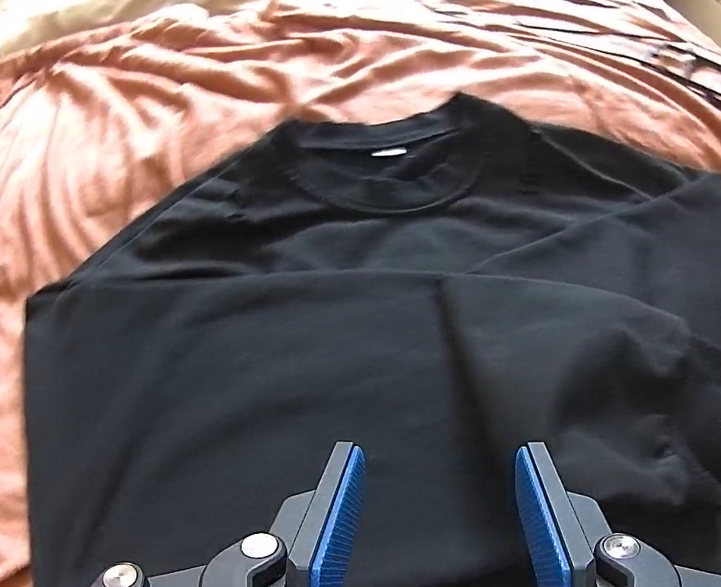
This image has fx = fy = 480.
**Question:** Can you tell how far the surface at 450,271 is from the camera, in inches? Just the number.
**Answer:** 12.3

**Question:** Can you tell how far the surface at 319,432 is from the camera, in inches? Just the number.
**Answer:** 9.7

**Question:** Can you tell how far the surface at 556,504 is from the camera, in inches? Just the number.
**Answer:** 3.1

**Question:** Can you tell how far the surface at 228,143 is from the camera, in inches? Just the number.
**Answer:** 14.6

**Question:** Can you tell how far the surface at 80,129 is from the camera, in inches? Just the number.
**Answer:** 16.4

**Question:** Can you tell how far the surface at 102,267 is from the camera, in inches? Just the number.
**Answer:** 12.8

